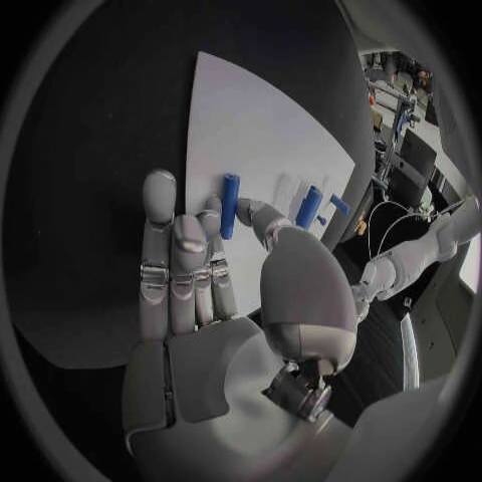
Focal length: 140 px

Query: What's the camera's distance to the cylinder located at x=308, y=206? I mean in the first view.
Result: Roughly 16.6 cm from the viewpoint.
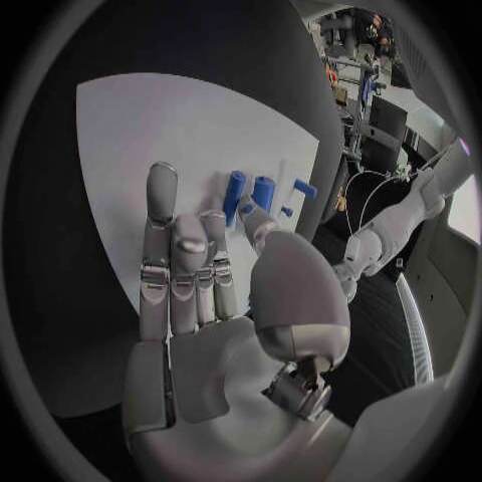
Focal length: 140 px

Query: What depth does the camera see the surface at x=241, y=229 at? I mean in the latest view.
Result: The depth is 18.7 cm.
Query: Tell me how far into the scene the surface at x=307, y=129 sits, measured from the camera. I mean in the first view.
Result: 12.8 cm or so.
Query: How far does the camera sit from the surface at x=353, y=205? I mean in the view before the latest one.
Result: Roughly 44.7 cm.
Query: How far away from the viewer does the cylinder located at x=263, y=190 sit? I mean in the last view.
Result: I'd say 14.1 cm.
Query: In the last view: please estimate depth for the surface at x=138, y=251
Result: About 10.3 cm from the camera.
